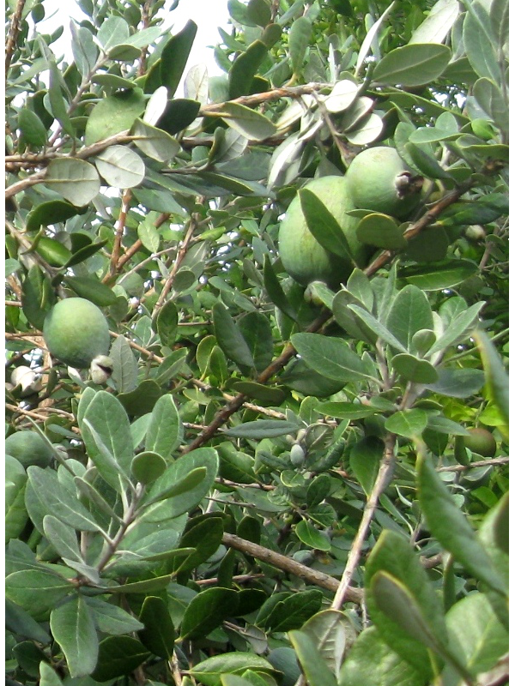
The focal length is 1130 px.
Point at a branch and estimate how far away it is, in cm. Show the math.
Position in the image: (366, 520)
Edge pixels: (336, 608), (395, 436)
Size in the image = sqrt((395 - 336)**2 + (608 - 436)**2) = 182 px
True size ~ 9.5 cm
Distance = focal length * true size / size in the image = 1130 * 9.5 / 182 = 59.0 cm
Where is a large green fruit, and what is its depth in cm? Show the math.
Position in the image: (306, 245)
Edge pixels: (306, 285), (332, 176)
Size in the image = sqrt((332 - 306)**2 + (285 - 176)**2) = 112 px
True size ~ 7.0 cm
Distance = focal length * true size / size in the image = 1130 * 7.0 / 112 = 70.6 cm
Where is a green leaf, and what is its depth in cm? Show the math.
Position in the image: (452, 526)
Edge pixels: (418, 459), (500, 592)
Size in the image = sqrt((500 - 418)**2 + (592 - 459)**2) = 156 px
True size ~ 5.3 cm
Distance = focal length * true size / size in the image = 1130 * 5.3 / 156 = 38.4 cm
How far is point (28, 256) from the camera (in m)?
0.741
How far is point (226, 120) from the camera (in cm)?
73.5
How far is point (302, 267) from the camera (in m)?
0.713
